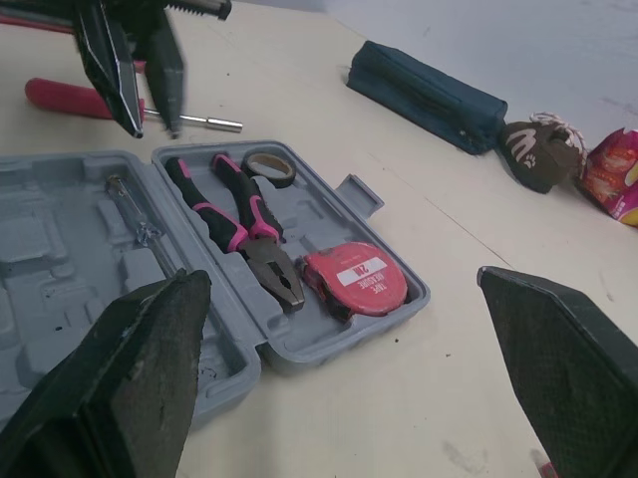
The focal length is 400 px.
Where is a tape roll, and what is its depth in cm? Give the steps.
Position in the image: (277, 169)
Edge pixels: (245, 157), (294, 178)
Span in the image = √((294 − 245)² + (178 − 157)²) = 53 px
Physical span ≈ 4.5 cm
Depth = focal length × physical span ÷ span in the image = 400 × 4.5 ÷ 53 = 34.0 cm
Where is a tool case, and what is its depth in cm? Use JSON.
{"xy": [72, 256], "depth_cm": 21.0}
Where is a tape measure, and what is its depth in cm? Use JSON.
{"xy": [355, 278], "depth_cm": 24.5}
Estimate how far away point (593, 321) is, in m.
0.064
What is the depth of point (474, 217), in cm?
40.6
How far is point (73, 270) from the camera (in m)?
0.203
